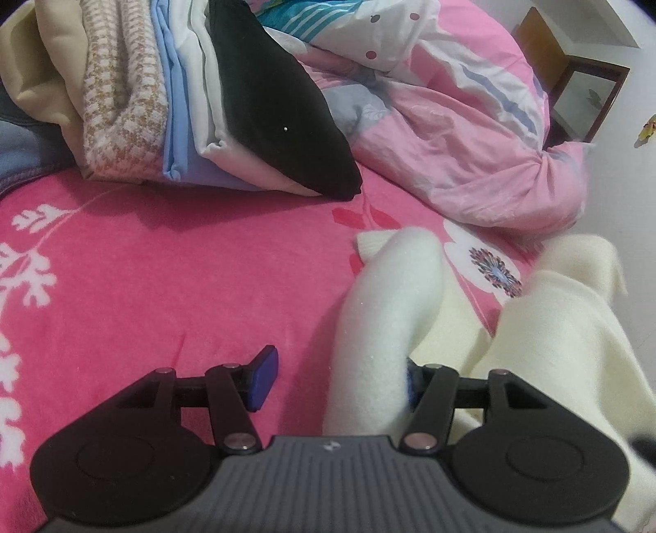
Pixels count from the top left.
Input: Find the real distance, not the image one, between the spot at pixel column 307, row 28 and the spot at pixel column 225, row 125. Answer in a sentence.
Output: Between the spot at pixel column 307, row 28 and the spot at pixel column 225, row 125, the distance is 54.0 cm.
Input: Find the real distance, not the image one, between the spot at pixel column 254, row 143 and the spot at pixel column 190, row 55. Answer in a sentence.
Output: Between the spot at pixel column 254, row 143 and the spot at pixel column 190, row 55, the distance is 9.7 cm.
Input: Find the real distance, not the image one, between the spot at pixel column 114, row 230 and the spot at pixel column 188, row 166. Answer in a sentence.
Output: Between the spot at pixel column 114, row 230 and the spot at pixel column 188, row 166, the distance is 7.3 cm.
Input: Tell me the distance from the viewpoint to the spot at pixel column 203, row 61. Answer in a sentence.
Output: In this image, the depth of the spot at pixel column 203, row 61 is roughly 18.2 cm.
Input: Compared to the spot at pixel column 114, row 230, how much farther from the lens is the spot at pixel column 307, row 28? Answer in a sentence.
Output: The spot at pixel column 307, row 28 is farther from the camera than the spot at pixel column 114, row 230 by 30.7 cm.
